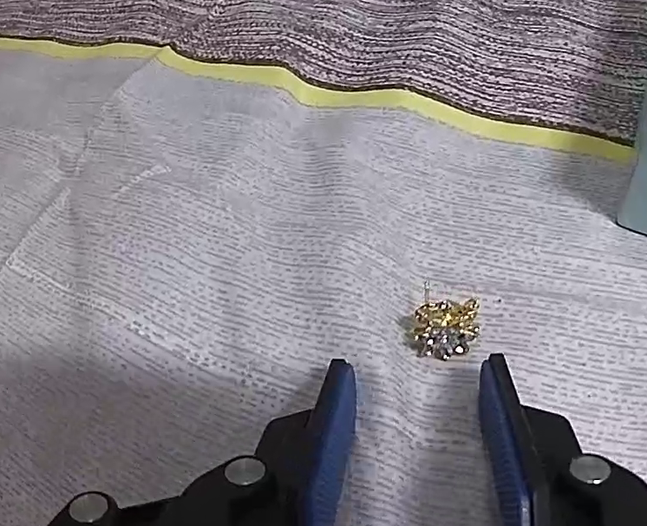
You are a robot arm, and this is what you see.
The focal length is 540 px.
What's the distance from my viewpoint to the spot at pixel (21, 266)?
Options: 11 cm | 17 cm
-> 17 cm
What's the distance from my viewpoint to the spot at pixel (245, 443)?
Options: 13 cm | 6 cm | 4 cm | 9 cm
-> 13 cm
What's the distance from my viewpoint to the spot at pixel (359, 207)?
Options: 9 cm | 17 cm
-> 17 cm
What's the distance from my viewpoint to the spot at pixel (369, 23)?
Options: 11 cm | 23 cm
-> 23 cm
